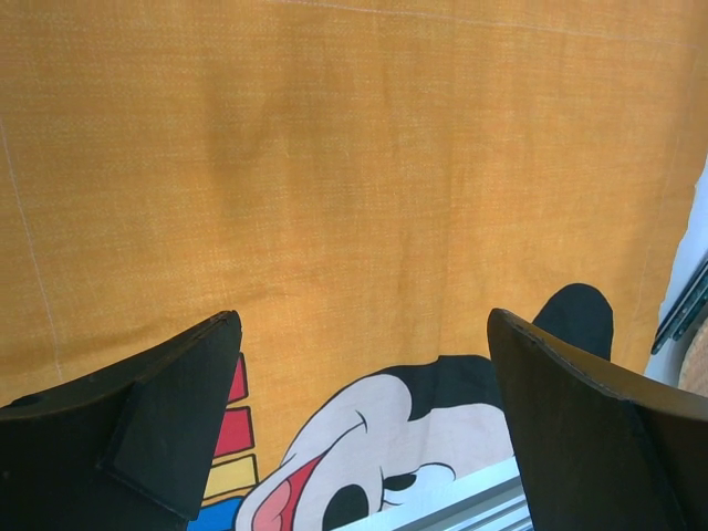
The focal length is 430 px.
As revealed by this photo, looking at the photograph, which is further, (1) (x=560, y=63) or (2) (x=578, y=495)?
(1) (x=560, y=63)

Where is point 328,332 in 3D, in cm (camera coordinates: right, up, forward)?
(-2.0, -4.3, 27.9)

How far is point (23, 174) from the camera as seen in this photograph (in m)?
0.185

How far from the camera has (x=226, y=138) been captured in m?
0.214

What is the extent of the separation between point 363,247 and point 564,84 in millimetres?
181

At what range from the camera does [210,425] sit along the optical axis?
0.401 feet

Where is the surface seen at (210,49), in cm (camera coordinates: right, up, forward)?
(-6.9, 10.1, 19.9)

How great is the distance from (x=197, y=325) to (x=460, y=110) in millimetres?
210

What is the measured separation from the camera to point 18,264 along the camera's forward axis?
0.640 ft

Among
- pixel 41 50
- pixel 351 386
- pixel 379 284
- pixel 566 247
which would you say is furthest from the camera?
pixel 566 247

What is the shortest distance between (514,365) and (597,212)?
28.5cm

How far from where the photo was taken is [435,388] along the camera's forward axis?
0.338 metres

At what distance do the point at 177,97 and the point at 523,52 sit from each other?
210 mm

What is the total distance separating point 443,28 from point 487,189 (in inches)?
4.13

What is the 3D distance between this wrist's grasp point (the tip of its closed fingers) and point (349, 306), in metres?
0.130

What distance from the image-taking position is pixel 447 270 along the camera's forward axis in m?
0.302

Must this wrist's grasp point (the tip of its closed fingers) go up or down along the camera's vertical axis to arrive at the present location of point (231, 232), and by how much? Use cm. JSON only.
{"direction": "up", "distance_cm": 3.7}

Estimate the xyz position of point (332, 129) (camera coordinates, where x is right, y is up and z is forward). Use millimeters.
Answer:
(-15, 74, 235)

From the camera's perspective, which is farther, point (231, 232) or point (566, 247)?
point (566, 247)

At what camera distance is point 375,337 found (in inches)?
11.66

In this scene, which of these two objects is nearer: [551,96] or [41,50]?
[41,50]

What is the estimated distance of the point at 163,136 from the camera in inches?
7.97

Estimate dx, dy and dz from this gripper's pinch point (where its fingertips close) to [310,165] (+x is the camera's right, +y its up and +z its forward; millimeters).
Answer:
(-28, 74, 87)

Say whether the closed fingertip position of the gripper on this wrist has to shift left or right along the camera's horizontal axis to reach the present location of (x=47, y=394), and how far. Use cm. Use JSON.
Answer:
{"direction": "left", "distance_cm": 5.8}

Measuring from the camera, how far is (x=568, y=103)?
30.1 centimetres

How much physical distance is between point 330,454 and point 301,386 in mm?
69

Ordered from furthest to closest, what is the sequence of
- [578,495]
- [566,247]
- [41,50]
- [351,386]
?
[566,247], [351,386], [41,50], [578,495]
